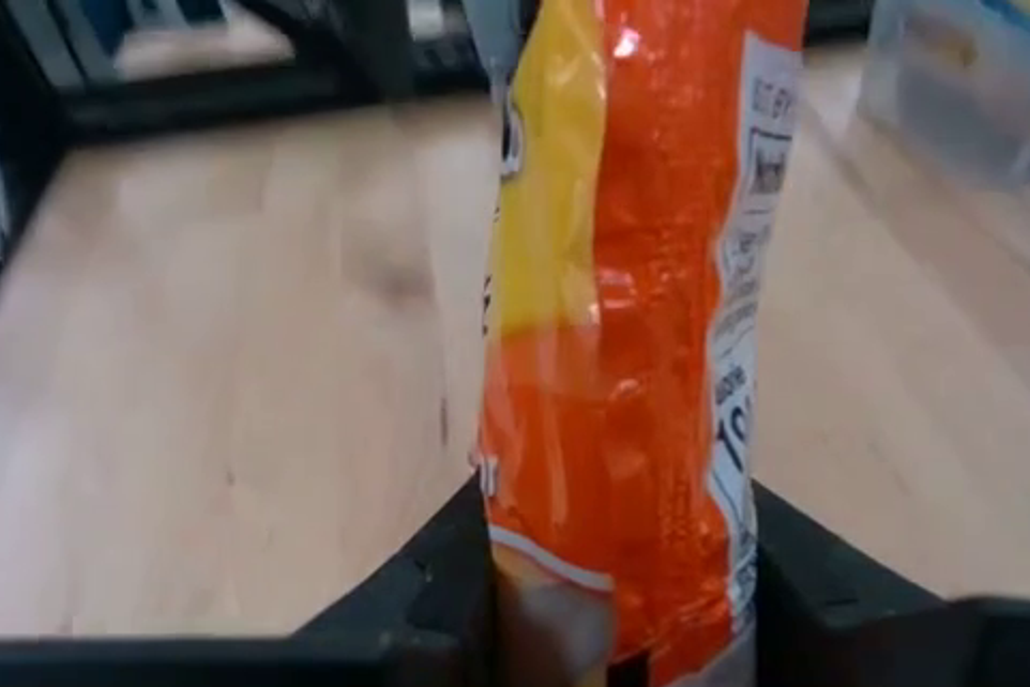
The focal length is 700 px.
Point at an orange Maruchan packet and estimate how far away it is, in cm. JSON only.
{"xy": [649, 97], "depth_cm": 6.3}
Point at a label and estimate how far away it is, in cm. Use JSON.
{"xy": [771, 65], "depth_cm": 6.8}
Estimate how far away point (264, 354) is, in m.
0.32
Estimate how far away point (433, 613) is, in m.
0.06
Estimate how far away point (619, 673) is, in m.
0.07
